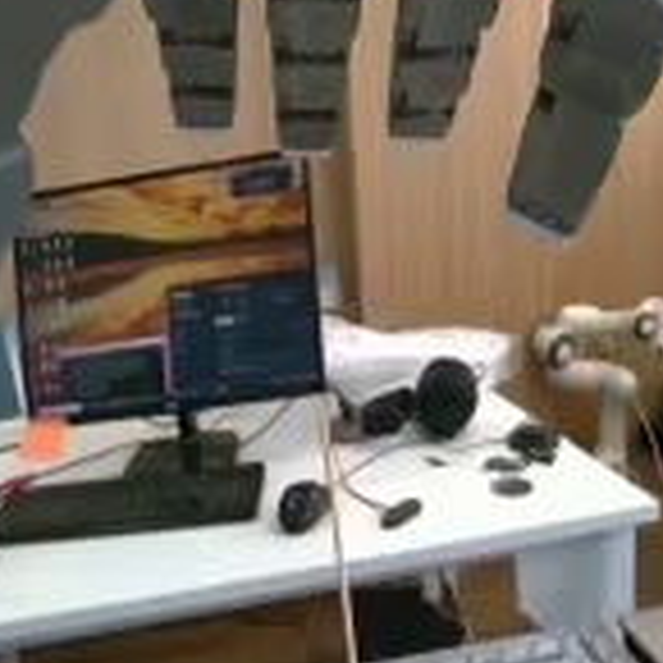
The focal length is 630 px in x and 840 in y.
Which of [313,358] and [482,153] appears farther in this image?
[482,153]

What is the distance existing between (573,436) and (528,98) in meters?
1.218

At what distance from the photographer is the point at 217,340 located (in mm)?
1097

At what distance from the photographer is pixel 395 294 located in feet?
9.039

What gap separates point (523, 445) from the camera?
1.025m

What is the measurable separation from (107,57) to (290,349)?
6.834 ft

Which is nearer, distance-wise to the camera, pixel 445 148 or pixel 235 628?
pixel 235 628

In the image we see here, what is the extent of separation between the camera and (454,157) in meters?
2.736

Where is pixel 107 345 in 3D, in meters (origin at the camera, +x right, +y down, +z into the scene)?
(-0.402, 0.019, 1.096)

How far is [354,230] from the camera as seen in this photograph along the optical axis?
2784 mm

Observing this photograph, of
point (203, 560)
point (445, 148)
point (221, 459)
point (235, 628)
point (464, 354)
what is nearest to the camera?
point (203, 560)

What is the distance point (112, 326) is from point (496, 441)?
2.243ft

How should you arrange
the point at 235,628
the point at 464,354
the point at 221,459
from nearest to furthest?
the point at 221,459, the point at 464,354, the point at 235,628

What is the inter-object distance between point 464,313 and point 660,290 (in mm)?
1009

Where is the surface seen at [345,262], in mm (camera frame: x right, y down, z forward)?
(58, -235, 2914)

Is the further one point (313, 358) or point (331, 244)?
point (331, 244)

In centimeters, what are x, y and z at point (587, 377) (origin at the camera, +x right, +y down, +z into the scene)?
(105.5, 14.6, 268.7)

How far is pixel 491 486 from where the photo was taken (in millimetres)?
924

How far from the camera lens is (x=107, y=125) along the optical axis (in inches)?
108.11

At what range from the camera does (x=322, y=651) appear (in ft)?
6.107

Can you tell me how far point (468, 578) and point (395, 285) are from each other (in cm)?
100.5

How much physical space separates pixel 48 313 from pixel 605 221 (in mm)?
2628

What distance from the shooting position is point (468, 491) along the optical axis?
3.007ft
